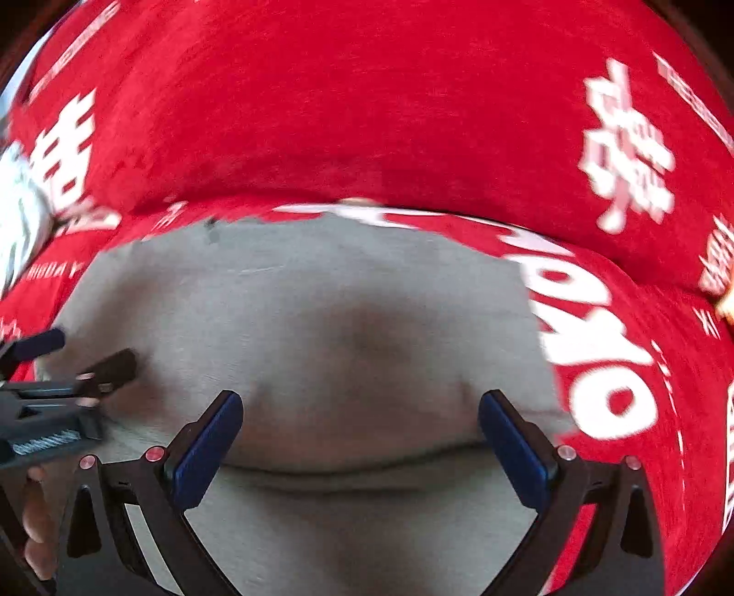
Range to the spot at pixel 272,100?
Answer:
~19.0 cm
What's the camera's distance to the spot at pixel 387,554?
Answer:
~9.4 cm
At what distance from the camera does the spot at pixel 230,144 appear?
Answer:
~21.9 cm
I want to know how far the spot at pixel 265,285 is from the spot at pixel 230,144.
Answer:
~15.8 cm
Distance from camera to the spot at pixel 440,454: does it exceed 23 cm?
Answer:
no
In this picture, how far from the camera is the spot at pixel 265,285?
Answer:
~19.8 cm
